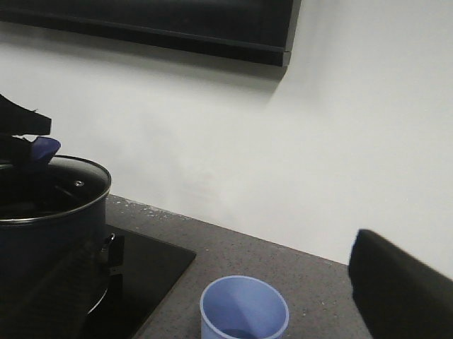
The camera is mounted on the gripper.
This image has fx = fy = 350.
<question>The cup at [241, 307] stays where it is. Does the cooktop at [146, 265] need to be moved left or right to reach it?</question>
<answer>right</answer>
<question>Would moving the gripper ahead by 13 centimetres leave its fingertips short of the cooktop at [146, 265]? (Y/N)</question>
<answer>Y</answer>
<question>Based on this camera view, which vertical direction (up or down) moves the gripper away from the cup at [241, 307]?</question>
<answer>up</answer>
